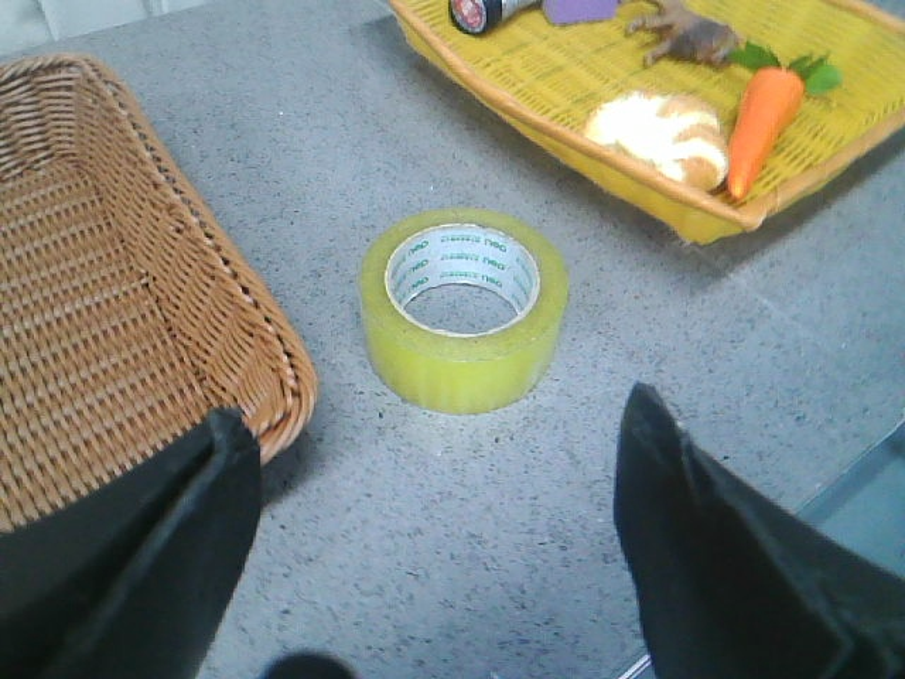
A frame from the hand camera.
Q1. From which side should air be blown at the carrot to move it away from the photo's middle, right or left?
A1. Left

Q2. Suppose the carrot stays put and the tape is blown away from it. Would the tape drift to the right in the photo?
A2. No

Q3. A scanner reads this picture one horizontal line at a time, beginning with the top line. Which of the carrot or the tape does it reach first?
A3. The carrot

